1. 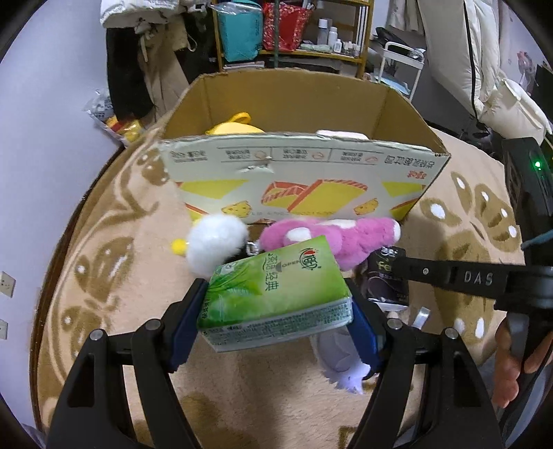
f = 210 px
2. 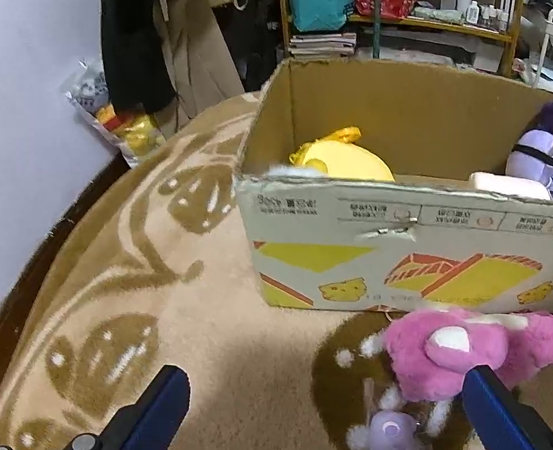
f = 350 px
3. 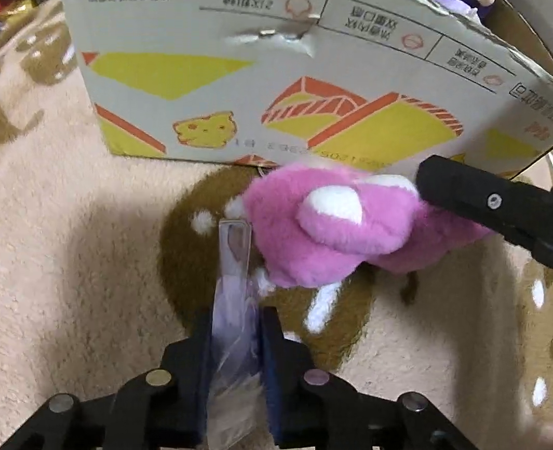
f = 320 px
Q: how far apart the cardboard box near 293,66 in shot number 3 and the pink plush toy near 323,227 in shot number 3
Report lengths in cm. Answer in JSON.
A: {"estimate_cm": 5.6}
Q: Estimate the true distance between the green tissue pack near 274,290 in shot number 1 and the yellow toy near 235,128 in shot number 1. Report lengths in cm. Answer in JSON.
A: {"estimate_cm": 19.8}
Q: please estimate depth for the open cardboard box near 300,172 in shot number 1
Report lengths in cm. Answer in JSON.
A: {"estimate_cm": 15.5}
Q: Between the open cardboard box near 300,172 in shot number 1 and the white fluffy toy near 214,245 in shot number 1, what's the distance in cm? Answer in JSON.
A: {"estimate_cm": 8.6}
